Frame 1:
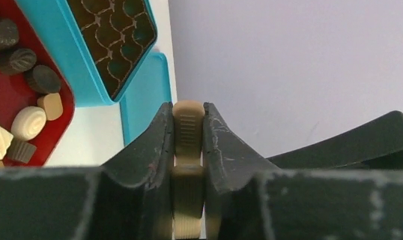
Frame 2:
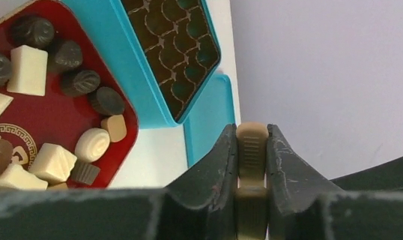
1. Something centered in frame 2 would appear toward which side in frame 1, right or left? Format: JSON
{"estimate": "left"}
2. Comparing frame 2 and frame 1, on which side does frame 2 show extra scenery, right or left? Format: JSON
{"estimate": "left"}
